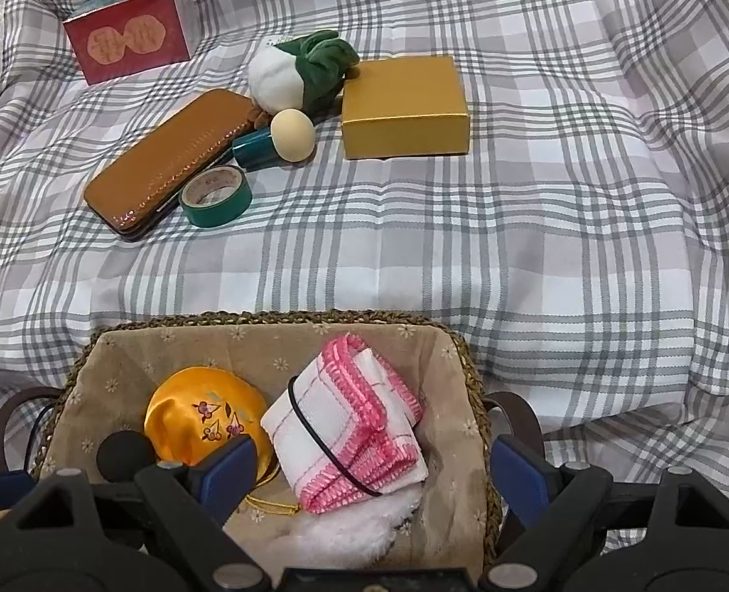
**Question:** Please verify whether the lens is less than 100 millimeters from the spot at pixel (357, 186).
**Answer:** no

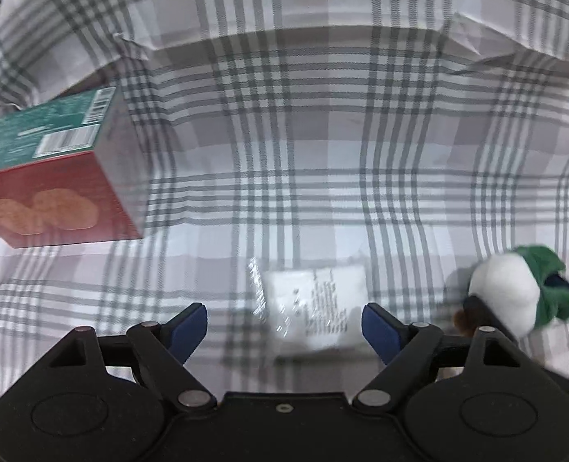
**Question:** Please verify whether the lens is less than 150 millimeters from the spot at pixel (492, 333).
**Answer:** yes

